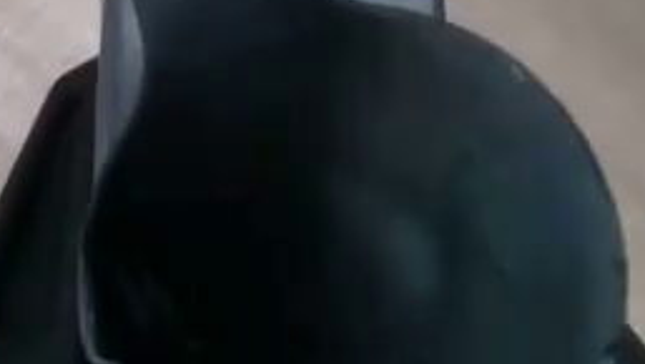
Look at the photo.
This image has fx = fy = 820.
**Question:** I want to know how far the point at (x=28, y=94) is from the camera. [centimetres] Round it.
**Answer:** 18 centimetres.

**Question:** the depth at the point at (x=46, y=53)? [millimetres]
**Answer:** 179 millimetres.

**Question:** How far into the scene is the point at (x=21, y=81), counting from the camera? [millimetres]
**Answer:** 178 millimetres.

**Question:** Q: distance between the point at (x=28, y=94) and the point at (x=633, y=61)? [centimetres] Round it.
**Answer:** 15 centimetres.

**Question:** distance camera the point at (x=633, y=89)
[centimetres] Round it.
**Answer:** 22 centimetres.

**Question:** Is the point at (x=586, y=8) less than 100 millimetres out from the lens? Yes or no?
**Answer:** No.

